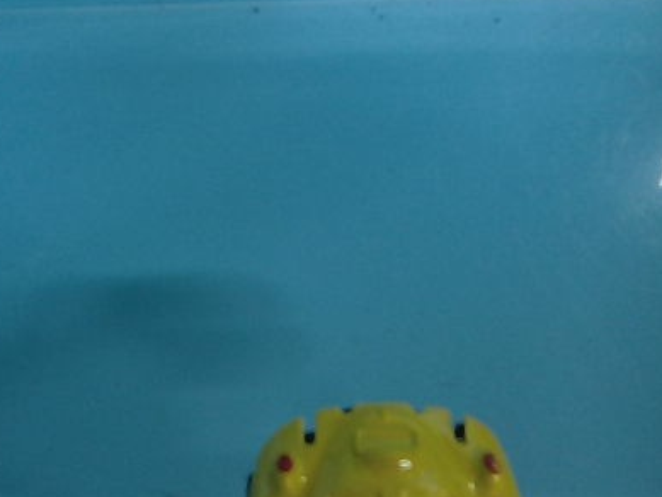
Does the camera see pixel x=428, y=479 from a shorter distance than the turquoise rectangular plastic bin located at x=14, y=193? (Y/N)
Y
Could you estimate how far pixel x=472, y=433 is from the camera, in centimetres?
13.2 centimetres
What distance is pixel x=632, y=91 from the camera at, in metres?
0.187 metres
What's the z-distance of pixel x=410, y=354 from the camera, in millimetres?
199 millimetres
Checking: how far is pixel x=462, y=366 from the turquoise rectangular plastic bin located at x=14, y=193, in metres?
0.119 metres
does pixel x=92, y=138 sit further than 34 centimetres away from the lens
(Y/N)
N
